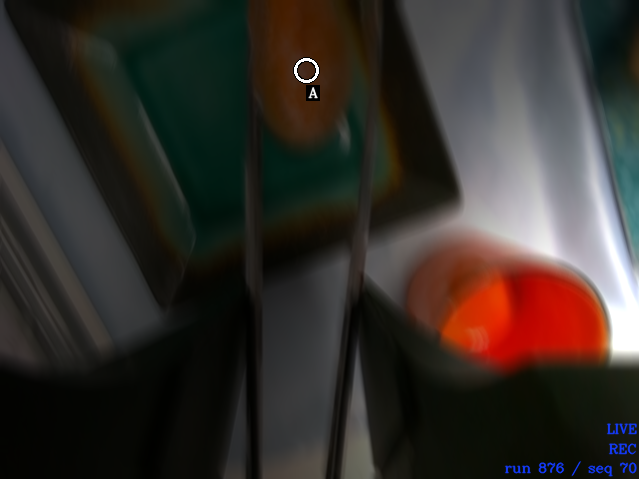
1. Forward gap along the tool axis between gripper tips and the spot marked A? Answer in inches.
4.5 inches.
